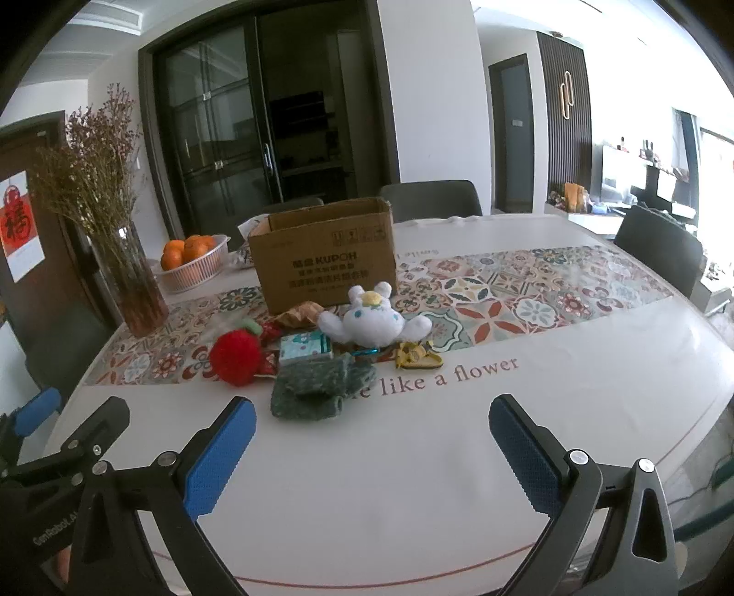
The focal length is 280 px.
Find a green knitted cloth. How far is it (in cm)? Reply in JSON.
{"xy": [317, 385], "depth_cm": 29.4}
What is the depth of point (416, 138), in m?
1.373
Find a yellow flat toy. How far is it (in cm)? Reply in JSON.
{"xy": [418, 355], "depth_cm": 33.9}
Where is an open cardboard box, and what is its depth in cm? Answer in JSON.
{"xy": [326, 254], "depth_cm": 43.1}
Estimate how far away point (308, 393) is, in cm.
29.7
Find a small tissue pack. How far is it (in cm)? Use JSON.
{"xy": [305, 347], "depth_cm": 36.4}
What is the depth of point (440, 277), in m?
0.535
